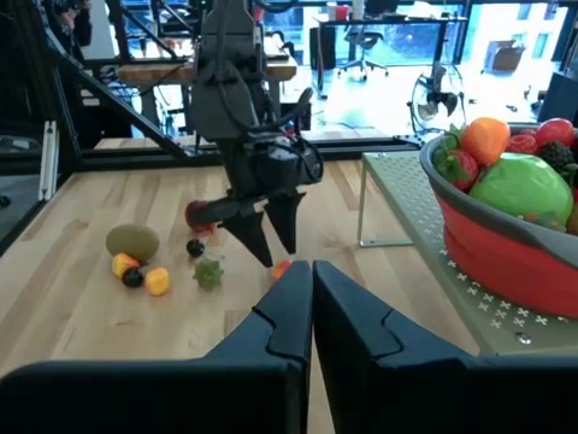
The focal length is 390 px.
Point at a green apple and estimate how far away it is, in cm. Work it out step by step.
Location: (520, 186)
Edge pixels: (485, 170), (572, 205)
Size in the image = √((572 − 485)² + (205 − 170)²) = 94 px
True size ≈ 5.9 cm
Depth = focal length × true size / size in the image = 390 × 5.9 / 94 = 24.5 cm
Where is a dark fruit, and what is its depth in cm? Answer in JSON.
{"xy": [194, 246], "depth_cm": 53.3}
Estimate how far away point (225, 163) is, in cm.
45.4
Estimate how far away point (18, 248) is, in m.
0.559
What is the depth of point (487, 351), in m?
0.244
